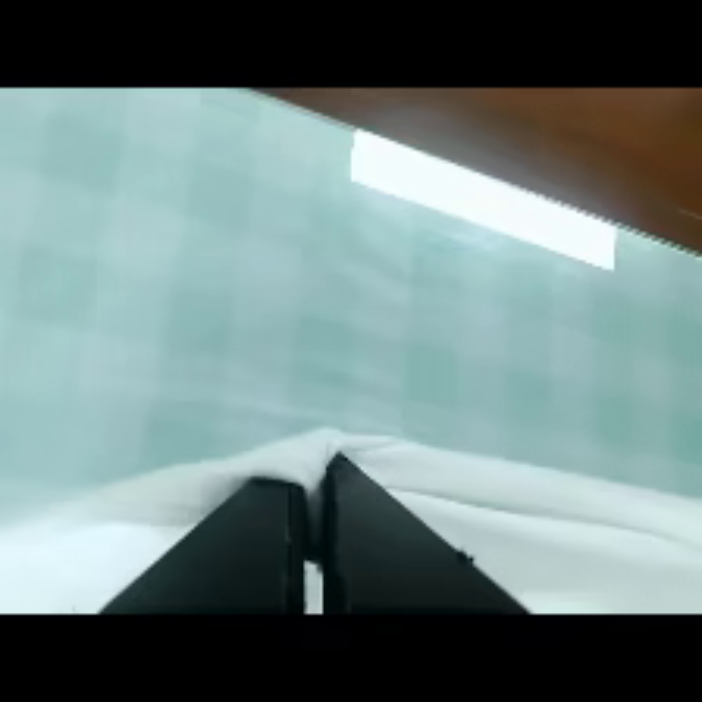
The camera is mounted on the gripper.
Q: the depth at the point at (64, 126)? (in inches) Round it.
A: 16in.
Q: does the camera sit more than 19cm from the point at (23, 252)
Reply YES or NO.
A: YES.
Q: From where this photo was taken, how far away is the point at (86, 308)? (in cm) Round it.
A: 40cm.
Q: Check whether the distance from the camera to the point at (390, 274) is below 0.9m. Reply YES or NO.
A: YES.
